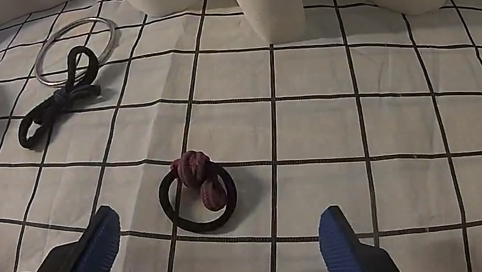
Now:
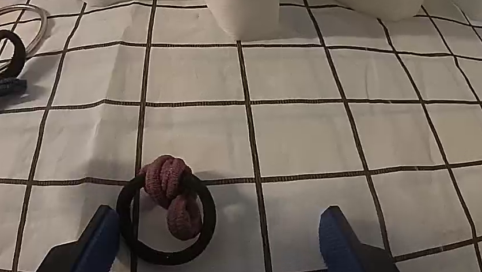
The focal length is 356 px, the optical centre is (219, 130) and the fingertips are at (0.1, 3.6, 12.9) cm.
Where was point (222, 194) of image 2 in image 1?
[245, 175]
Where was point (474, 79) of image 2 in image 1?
out of view
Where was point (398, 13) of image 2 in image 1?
[421, 7]
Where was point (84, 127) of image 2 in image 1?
[145, 122]
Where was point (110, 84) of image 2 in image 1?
[165, 86]
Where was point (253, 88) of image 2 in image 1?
[279, 86]
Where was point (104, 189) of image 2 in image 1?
[160, 169]
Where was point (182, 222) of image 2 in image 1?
[210, 194]
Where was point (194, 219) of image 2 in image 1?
[221, 192]
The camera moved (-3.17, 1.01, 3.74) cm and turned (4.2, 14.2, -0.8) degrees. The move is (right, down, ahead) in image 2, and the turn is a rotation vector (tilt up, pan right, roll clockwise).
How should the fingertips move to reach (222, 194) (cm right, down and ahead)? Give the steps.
In image 1: (245, 175)
Lens distortion: small
With the camera's turn undone = (245, 175) rotated by (-4.2, -14.2, 0.8) degrees = (155, 202)
Shift in x = 155 − 222 = -67 px
Pixels from centre = 155 − 219 = -64 px
Depth = (focal length × move right − pixels from centre × move ahead) / shift = (356 × (-3.17) − (-64) × 3.74) / (-67) = (-1128.52 − (-239.36)) / (-67) = -889.16 / (-67) = 13.3 cm
Right of the camera = (x − centre x) × depth / focal length = (222 − 219) × 13.3 / 356 = 0.1 cm
Down from the camera = (y − centre y) × depth / focal length = (194 − 130) × 13.3 / 356 = 2.4 cm
From the fingertips = (right, down, depth) − fingertips = (0.1, 2.4, 13.3) − (0.1, 3.6, 12.9) = (0.0, -1.2, 0.4) cm
If I closed now, would that point be between the fingertips? maybe
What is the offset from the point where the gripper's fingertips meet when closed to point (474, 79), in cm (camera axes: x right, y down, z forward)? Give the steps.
In image 1: out of view, so can't triangulate
Depth ≈ 18.1 cm
Right of the camera ≈ 16.1 cm
Down from the camera ≈ -3.2 cm
From the fingertips = (right, down, depth) − fingertips = (16.1, -3.2, 18.1) − (0.1, 3.6, 12.9) = (16.0, -6.8, 5.2) cm
If I closed now, would that point be between the fingertips? no
